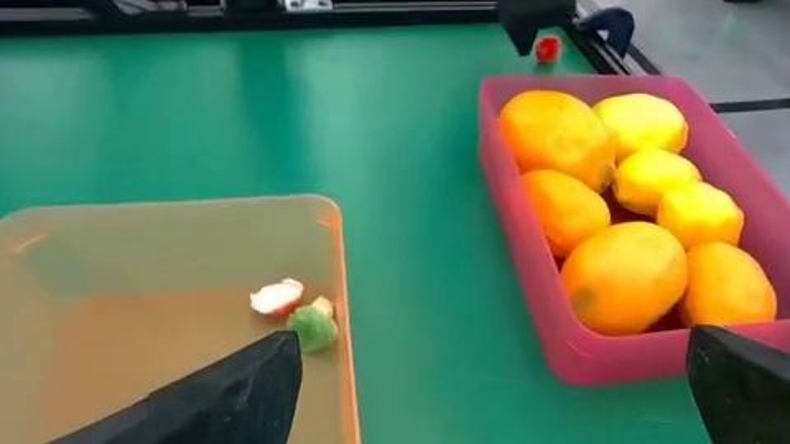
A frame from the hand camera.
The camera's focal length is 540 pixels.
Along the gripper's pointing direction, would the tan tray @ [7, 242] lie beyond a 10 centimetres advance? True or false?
true
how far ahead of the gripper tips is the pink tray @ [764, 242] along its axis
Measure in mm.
259 millimetres
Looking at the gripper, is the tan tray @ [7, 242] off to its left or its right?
left
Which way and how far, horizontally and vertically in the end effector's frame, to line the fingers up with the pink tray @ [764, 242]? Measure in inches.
8.7 inches to the right, then 2.3 inches down
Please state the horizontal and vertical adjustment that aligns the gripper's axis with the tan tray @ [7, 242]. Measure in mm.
242 millimetres to the left, then 32 millimetres down
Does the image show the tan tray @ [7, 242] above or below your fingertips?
above
